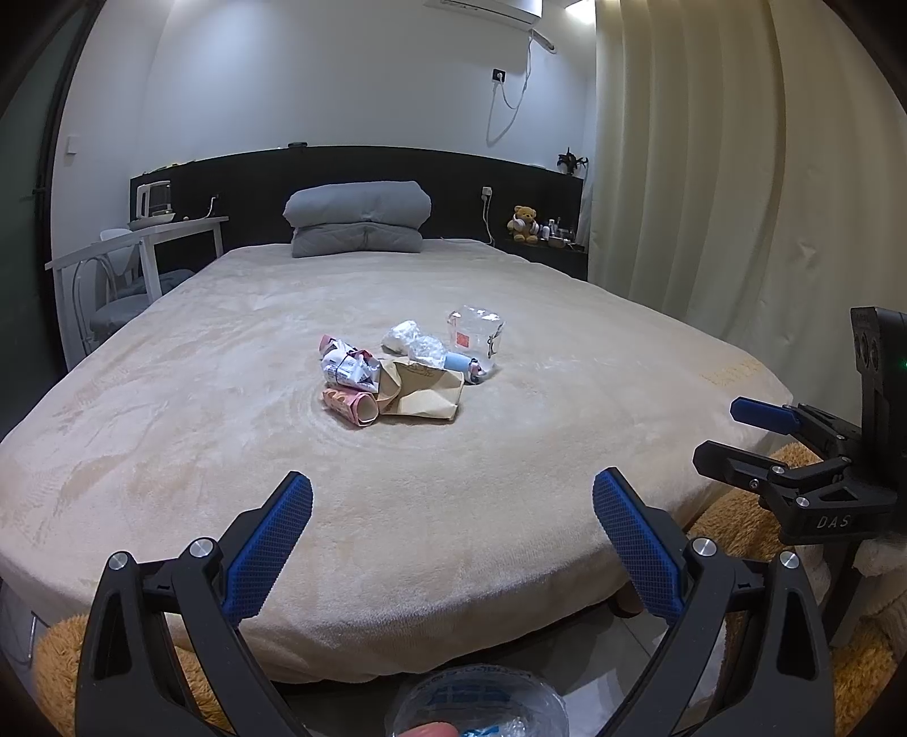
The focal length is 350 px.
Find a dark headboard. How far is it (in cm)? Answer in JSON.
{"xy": [253, 185], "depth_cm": 151.1}
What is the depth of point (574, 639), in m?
0.52
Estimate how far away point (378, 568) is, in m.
0.22
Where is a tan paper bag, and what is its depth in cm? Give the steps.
Position in the image: (414, 390)
Opposite edges: (379, 385), (461, 392)
Size in pixels = √((461 − 379)² + (392 − 385)²) = 82 px
Physical size ≈ 8.2 cm
Depth = focal length × physical size ÷ size in pixels = 350 × 8.2 ÷ 82 = 35.0 cm
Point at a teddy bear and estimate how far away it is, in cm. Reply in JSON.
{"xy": [524, 228], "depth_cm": 210.6}
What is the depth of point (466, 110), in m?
1.76
